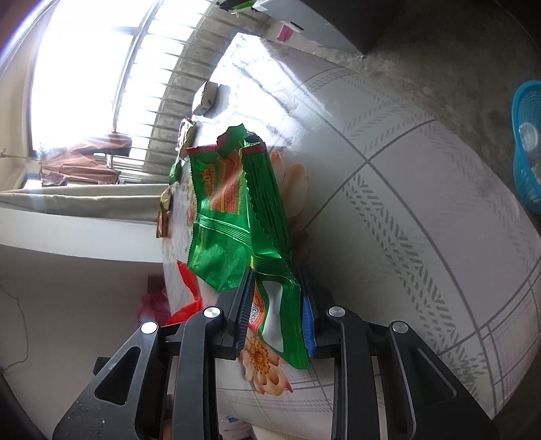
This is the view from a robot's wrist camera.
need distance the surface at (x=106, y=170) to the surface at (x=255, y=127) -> 172.1 centimetres
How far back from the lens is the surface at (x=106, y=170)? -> 121.2 centimetres
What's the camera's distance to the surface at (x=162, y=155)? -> 197.1 centimetres
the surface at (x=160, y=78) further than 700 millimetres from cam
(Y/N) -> Y
